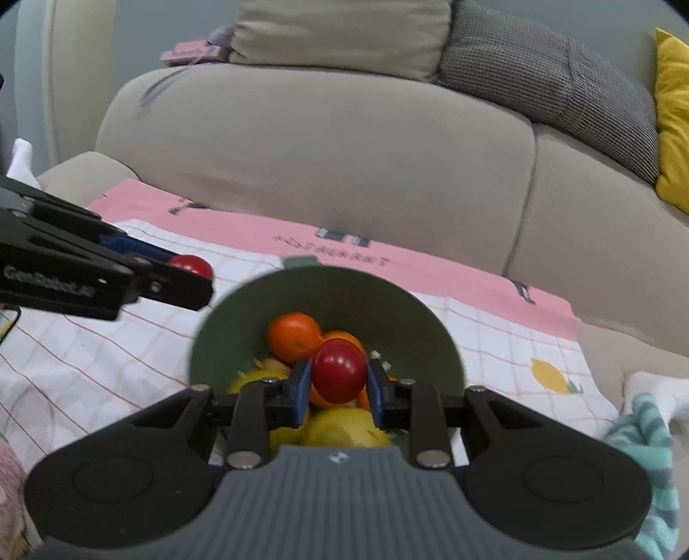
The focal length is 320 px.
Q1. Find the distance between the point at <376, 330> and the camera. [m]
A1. 0.301 meters.

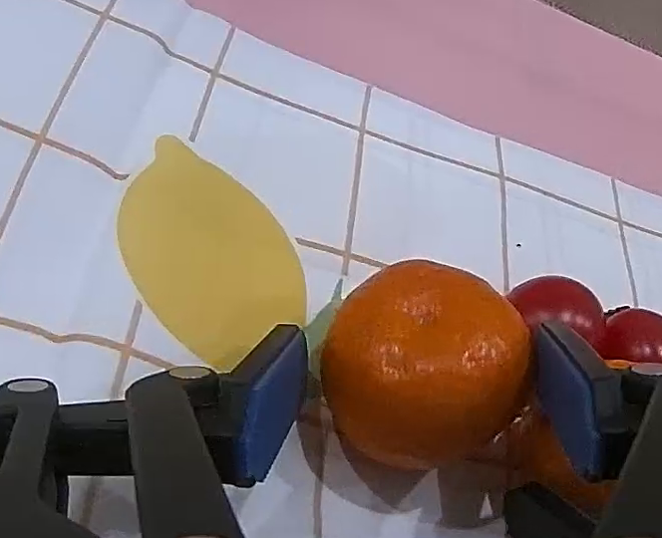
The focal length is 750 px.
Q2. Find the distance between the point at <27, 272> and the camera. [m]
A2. 0.162 meters.

